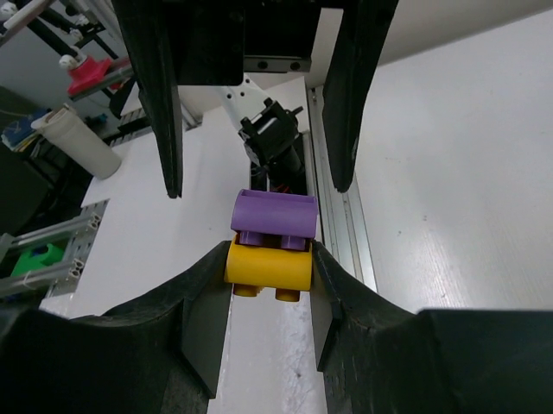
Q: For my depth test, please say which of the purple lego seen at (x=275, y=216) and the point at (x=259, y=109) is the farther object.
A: point at (x=259, y=109)
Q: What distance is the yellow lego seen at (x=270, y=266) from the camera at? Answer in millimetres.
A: 125
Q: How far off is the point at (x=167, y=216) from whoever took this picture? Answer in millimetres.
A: 694
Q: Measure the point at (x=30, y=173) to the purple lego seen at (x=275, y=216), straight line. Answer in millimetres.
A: 2343
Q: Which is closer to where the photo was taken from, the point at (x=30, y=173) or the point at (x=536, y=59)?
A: point at (x=536, y=59)
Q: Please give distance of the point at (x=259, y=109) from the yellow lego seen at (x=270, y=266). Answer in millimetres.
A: 416
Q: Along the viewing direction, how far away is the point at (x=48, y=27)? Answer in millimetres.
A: 1196
